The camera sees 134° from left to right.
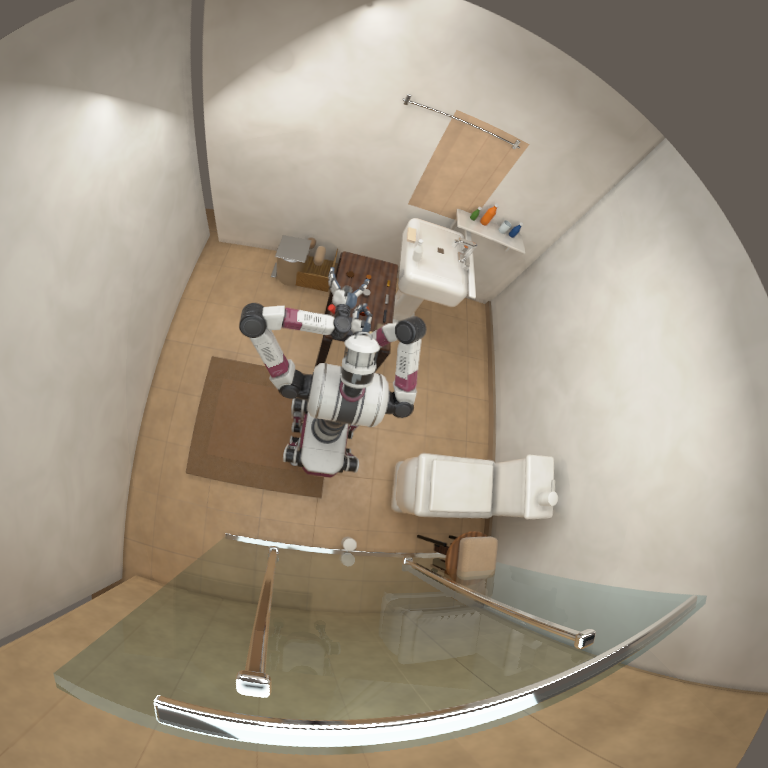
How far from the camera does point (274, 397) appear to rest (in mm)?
2497

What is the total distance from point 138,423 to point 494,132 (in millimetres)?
3293

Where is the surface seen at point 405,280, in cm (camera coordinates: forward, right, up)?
(212.2, 14.4, 69.3)

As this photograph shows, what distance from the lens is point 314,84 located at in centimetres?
136.1

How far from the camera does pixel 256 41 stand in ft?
3.368

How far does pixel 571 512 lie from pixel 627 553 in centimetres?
53.6

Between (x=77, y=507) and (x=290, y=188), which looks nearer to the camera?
(x=77, y=507)

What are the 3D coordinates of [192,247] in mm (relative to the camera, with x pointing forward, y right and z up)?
(2439, -1728, 1232)

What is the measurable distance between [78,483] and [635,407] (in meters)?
3.269

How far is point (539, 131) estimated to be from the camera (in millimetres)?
1493

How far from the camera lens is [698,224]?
42.14 inches

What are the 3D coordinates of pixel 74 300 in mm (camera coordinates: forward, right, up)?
(1080, -1542, 416)

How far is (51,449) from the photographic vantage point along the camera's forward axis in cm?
101.6

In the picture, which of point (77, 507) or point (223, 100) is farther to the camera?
point (223, 100)

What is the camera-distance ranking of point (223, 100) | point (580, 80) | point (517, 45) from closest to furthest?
point (517, 45) < point (580, 80) < point (223, 100)

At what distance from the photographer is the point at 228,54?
1.074 m

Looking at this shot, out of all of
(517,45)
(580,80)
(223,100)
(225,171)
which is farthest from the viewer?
(225,171)

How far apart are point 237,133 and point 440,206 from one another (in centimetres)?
163.1

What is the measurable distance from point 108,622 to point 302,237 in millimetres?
3229

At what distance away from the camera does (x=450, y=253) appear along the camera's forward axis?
222.6cm

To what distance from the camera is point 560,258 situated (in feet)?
7.646

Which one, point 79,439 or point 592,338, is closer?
point 79,439

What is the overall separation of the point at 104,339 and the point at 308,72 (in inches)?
78.45
